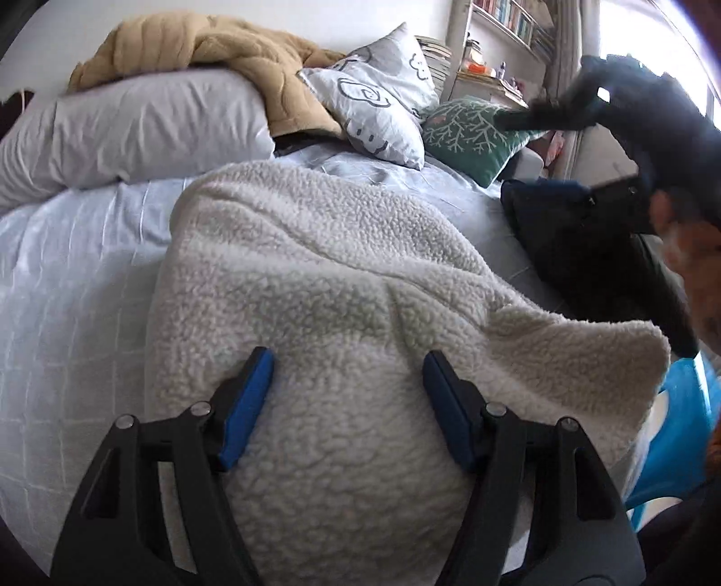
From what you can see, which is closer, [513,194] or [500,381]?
[500,381]

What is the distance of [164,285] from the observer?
0.120 meters

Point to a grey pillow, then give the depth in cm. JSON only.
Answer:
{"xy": [134, 131], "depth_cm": 32.1}

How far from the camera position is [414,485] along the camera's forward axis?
6.7cm

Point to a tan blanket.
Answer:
(216, 49)

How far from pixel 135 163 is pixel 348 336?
0.515 meters

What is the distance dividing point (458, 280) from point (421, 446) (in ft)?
0.314

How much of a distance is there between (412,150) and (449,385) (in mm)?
622

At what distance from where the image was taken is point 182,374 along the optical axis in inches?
3.66

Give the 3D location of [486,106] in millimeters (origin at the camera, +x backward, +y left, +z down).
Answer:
(-645, -425, -563)

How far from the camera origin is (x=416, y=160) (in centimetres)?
58.9

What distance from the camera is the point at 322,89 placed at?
1.654ft

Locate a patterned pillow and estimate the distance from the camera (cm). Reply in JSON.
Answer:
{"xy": [373, 104], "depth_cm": 54.2}

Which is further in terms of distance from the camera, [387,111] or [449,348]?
[387,111]

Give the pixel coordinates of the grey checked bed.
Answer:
(67,280)

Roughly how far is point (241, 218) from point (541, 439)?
17.6 cm

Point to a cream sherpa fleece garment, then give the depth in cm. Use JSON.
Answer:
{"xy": [325, 288], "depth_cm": 12.8}

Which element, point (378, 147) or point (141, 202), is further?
point (378, 147)

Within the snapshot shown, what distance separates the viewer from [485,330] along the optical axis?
5.19 inches

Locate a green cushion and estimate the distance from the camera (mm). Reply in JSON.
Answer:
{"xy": [473, 131], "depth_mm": 627}

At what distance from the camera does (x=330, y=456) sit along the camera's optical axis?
76mm

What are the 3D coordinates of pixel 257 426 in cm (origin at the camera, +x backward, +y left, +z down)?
(-8.3, 3.1, 4.7)

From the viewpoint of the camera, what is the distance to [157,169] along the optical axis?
0.376 meters
